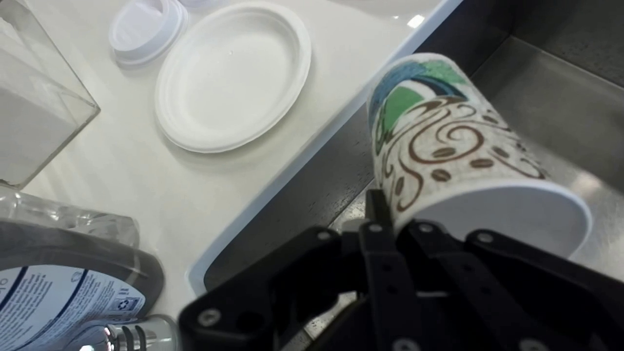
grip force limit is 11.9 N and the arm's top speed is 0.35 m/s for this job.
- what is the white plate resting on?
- it's resting on the white countertop.
- What is the depth value of point (55,208)? Tell me briefly.
- The range from the camera to point (55,208) is 25.4 cm.
- For point (350,147) and the held cup at (438,136), whose distance to the camera is larger? Answer in a sentence.
- Out of point (350,147) and the held cup at (438,136), the one further from the camera is point (350,147).
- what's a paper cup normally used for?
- it's normally used for holding drinks like coffee.
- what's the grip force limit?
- 11.9 N
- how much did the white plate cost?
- i can't tell what the plate cost from a photo.
- Tell me the distance from the viewpoint to point (121,61). Answer in a sentence.
- Relative to the camera, point (121,61) sits at a depth of 36.6 cm.
